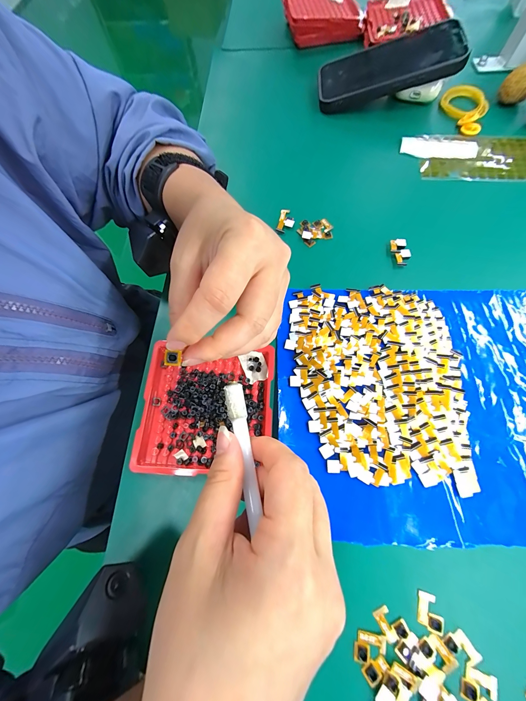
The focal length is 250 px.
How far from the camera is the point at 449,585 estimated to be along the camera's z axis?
0.517ft

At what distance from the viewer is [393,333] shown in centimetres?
21.5

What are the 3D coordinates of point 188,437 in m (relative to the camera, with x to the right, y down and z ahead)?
(-0.057, 0.066, 0.191)

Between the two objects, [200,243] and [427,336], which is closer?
[200,243]

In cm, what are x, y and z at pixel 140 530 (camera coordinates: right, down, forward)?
(-8.4, 12.4, 17.4)

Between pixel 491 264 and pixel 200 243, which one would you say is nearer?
pixel 200 243

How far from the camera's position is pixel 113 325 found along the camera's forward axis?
22.5 centimetres

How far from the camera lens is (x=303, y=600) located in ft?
0.266

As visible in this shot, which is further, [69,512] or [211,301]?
[69,512]

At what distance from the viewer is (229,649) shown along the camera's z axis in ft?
0.252

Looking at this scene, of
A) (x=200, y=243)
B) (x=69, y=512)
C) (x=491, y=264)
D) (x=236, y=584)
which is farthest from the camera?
(x=491, y=264)

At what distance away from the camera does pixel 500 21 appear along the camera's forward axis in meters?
0.374

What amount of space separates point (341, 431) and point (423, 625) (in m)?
0.117

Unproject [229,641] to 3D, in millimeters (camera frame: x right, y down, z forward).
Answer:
(-10, 90, 78)

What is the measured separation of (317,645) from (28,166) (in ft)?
0.971

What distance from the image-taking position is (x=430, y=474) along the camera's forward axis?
0.178 m

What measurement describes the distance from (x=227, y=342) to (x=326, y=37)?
50.4 cm

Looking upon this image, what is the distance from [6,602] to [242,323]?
22.0 centimetres

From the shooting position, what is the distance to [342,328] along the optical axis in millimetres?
219

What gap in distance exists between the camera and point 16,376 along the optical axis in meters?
0.162

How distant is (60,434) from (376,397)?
0.242 metres

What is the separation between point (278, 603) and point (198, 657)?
1.15 inches

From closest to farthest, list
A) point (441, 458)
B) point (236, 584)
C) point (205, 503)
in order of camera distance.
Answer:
point (236, 584) → point (205, 503) → point (441, 458)
